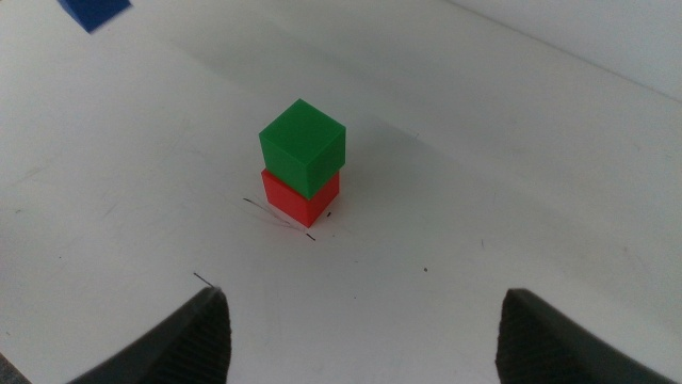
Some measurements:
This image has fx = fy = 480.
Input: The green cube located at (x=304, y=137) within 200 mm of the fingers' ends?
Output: nope
